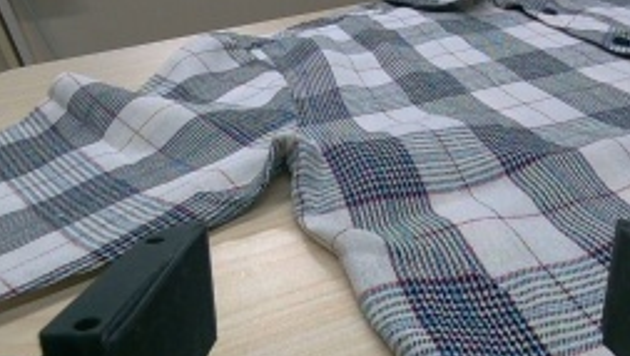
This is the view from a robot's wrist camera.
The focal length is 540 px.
Prompt: How long would a straight line from pixel (53, 31) to pixel (573, 212) be in centimeters? Format: JSON
Response: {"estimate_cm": 159.5}

Prompt: Is pixel (75, 354) at less than 10 centimetres from the camera? Format: JSON
Response: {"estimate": true}

Prompt: Say the depth of pixel (53, 31). Give it in centimeters. Format: JSON
Response: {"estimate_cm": 152.7}

Prompt: Which is closer to where the photo was taken from, pixel (529, 187) or pixel (476, 123)? Format: JSON
Response: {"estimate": "pixel (529, 187)"}

